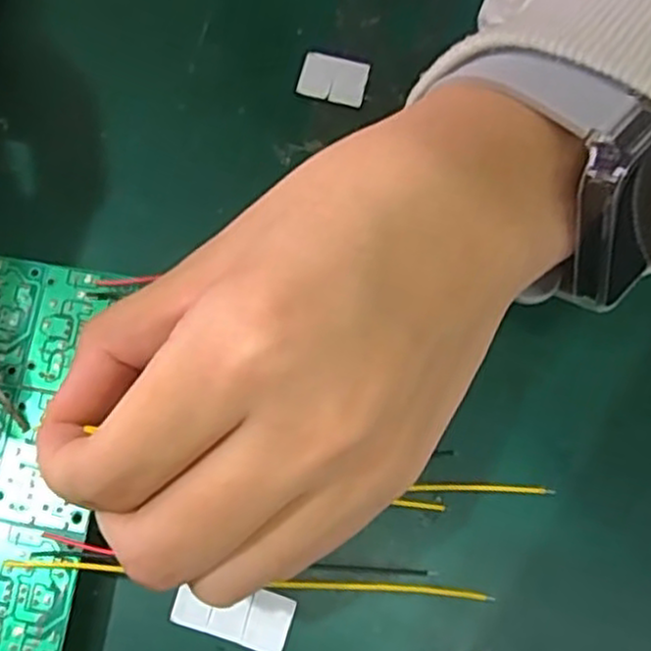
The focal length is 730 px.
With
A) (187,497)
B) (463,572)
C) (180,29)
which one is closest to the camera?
(187,497)

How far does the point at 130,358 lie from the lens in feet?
0.548

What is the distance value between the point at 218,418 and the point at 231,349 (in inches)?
0.54

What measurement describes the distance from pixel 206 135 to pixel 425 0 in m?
0.082

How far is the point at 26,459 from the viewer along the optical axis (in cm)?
17.8

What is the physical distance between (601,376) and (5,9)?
8.44 inches

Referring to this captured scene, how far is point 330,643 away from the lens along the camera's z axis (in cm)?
18.3

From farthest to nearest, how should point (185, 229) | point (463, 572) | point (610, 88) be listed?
point (185, 229)
point (463, 572)
point (610, 88)

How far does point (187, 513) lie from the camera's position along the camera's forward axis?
0.446ft

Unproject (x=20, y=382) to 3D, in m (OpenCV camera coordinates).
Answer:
(-0.081, 0.015, 0.185)

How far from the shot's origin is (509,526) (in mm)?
199

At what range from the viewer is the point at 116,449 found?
0.444 feet

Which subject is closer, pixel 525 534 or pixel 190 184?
pixel 525 534

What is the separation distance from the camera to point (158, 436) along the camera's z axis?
5.24 inches

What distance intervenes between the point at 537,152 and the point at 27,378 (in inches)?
5.26

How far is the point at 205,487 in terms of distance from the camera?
13.5 centimetres

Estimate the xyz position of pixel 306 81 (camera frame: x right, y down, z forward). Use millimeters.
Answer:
(-7, -73, 237)

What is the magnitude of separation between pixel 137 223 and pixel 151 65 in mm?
54

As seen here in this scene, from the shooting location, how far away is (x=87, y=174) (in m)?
0.222

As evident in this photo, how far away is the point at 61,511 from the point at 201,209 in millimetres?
98

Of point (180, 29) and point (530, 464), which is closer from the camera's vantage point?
point (530, 464)

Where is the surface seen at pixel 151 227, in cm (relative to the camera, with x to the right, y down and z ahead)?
(-5.2, -2.8, 21.8)

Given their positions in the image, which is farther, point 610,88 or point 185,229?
point 185,229
